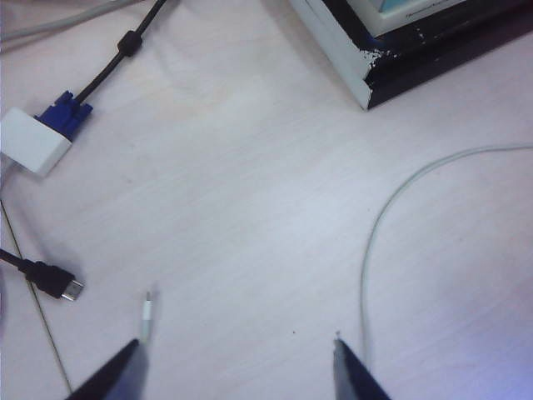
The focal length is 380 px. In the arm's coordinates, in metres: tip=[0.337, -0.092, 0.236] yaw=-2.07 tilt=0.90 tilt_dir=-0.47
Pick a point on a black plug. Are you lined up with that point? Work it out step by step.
Black plug: at (54, 282)
Where the gripper would land, going straight down: (267, 358)
Gap right in the picture ≈ -0.162 m
Gap up in the picture ≈ 0.050 m
Picture right, in the arm's axes = (cos(yaw), sin(yaw)) = (cos(-2.07), sin(-2.07)) = (-0.479, -0.878)
Picture up, in the arm's axes = (-sin(yaw), cos(yaw)) = (0.878, -0.479)
Move = gap right × picture right + gap up × picture up = -0.162 × (-0.479, -0.878) + 0.050 × (0.878, -0.479) = (0.121, 0.118) m
Target = tip + move = (0.337, -0.092) + (0.121, 0.118) = (0.458, 0.026) m
Distance to move = √(0.121² + 0.118²) = 0.169 m
Lined up (within 0.02 m)? 0.169 ≥ 0.02, so no
